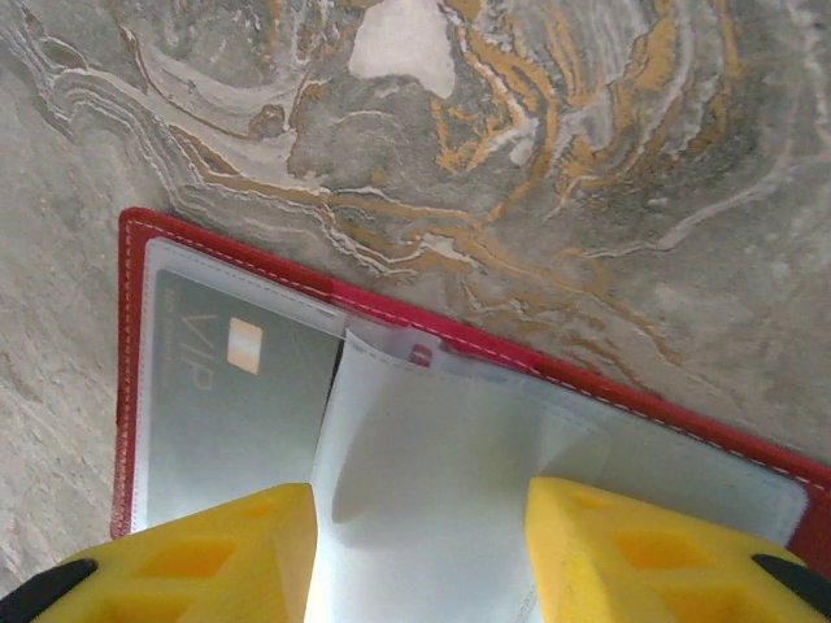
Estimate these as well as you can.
For alignment with the wallet at (584,382), how should the TCP move sideways and vertically in the tool frame?
A) left by 0.028 metres and down by 0.023 metres B) right by 0.028 metres and up by 0.023 metres C) left by 0.028 metres and up by 0.023 metres D) right by 0.028 metres and down by 0.023 metres
B
Left or right of the claw is the flat card at (234,403)?
A) left B) right
A
For the flat card at (234,403), give the up-or-down offset from the gripper's boresight in the wrist image.
Up by 0.004 metres
How far forward along the approach axis does the wallet at (584,382) sit relative to the gripper's fingertips?
0.006 metres
What's the forward offset of the flat card at (234,403) from the fingertips along the tool axis?
A) 0.027 metres B) 0.049 metres C) 0.014 metres
A
